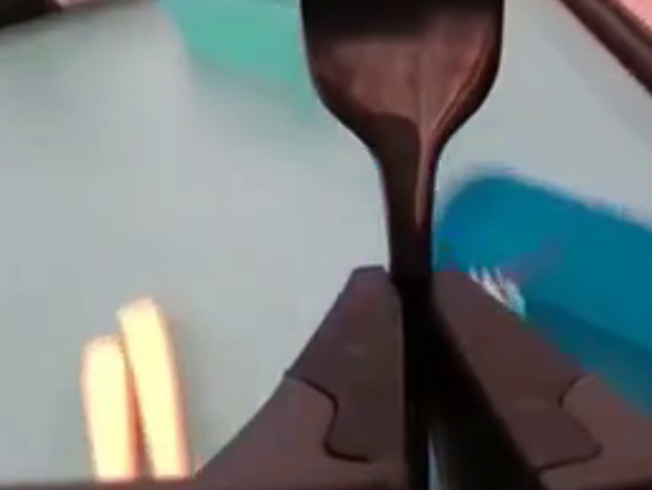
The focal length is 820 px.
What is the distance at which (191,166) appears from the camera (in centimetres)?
49.6

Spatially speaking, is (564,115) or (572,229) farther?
(564,115)

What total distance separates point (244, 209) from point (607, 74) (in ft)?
0.76

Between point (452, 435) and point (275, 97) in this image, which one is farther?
point (275, 97)

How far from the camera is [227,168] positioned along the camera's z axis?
48.8 centimetres

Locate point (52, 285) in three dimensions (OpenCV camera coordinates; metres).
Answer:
(-0.148, 0.021, 0.449)

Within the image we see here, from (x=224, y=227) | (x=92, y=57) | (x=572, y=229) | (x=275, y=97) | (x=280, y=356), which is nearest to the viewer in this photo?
(x=572, y=229)

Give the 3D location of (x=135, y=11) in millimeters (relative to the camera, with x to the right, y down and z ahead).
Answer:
(-148, -182, 630)

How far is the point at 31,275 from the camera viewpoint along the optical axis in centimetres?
45.8

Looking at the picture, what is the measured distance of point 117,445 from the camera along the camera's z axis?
0.36m

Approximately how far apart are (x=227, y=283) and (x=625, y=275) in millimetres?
195

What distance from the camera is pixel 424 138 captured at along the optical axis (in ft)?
0.32

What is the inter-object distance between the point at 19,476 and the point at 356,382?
1.134 ft

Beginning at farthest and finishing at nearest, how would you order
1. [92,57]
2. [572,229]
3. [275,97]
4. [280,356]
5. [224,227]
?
[92,57] > [275,97] > [224,227] > [280,356] > [572,229]

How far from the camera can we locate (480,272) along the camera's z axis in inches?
14.50

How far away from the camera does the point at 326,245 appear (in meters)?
0.44

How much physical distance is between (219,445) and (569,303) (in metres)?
0.17

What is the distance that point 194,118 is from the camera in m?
0.53

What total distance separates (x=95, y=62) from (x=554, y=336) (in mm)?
385

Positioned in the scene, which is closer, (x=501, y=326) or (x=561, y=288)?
(x=501, y=326)

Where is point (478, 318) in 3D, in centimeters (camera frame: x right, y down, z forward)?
(1.6, 0.8, 8.8)

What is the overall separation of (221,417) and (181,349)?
46mm

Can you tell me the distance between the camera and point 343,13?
9.7 centimetres
